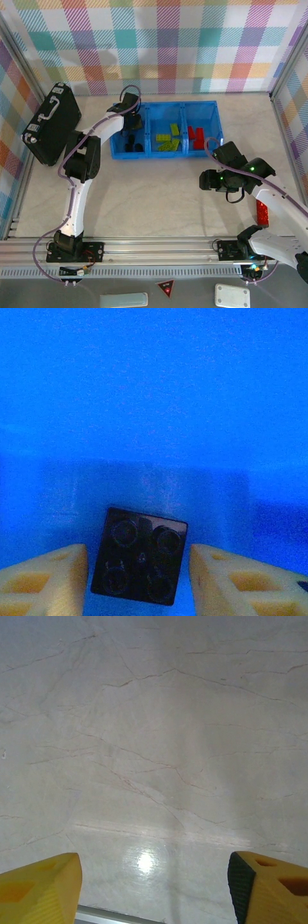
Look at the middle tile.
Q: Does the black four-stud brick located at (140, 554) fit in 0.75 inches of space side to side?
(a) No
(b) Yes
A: a
